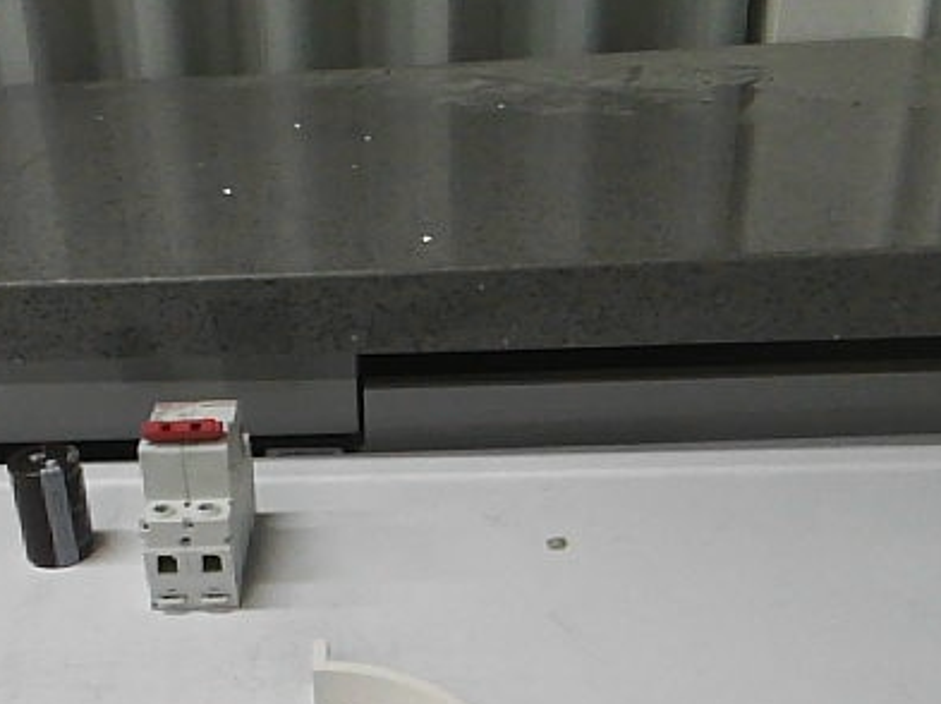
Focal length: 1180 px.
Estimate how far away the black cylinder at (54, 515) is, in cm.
50.0
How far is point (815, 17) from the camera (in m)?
1.042
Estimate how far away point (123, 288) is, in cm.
53.2
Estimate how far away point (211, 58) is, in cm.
111.3
